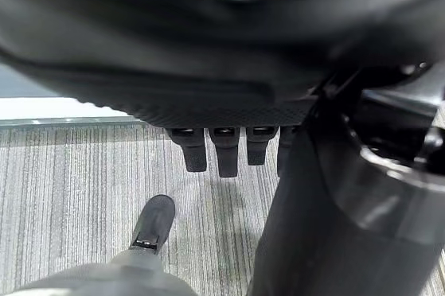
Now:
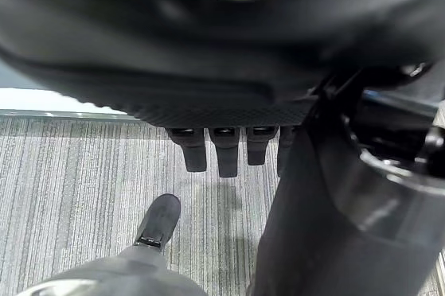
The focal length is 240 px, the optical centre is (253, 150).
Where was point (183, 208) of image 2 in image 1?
[178, 208]
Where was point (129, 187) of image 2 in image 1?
[120, 191]
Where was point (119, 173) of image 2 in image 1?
[109, 177]
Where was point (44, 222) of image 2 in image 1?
[35, 233]
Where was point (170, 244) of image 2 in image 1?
[167, 245]
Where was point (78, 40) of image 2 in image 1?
on the gripper
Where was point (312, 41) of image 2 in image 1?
on the gripper
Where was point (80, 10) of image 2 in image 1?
on the gripper
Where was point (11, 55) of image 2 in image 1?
on the gripper
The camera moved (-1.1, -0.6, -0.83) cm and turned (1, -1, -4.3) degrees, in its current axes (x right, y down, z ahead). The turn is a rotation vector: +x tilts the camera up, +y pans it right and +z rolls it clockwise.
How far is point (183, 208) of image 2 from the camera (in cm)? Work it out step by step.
Same point in image 1: (178, 208)
Lens distortion: small
Corrected for the turn = (178, 208) rotated by (-1, 1, 4.3) degrees = (178, 206)
Parallax in x = 178 - 183 = -5 px, too small to triangulate
Estimated depth ≈ 58.6 cm
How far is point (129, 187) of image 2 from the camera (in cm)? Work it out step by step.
Same point in image 1: (120, 191)
Lens distortion: small
Corrected for the turn = (120, 191) rotated by (-1, 1, 4.3) degrees = (122, 185)
Parallax in x = 122 - 129 = -7 px, too small to triangulate
Estimated depth ≈ 57.4 cm
